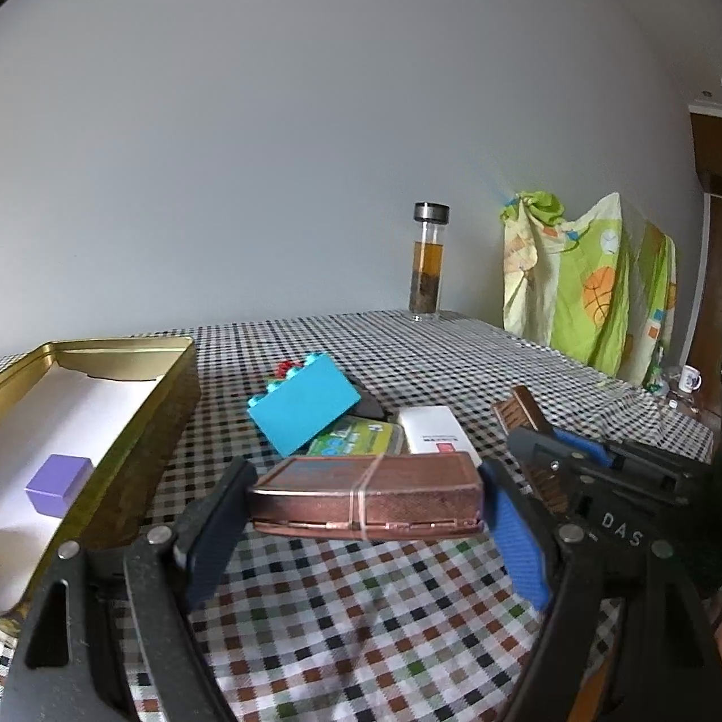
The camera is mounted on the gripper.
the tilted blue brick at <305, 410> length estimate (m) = 0.063
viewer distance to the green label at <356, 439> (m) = 0.211
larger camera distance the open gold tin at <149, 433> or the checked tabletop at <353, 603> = open gold tin
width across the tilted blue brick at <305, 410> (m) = 0.041
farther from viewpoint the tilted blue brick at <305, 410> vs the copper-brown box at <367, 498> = tilted blue brick
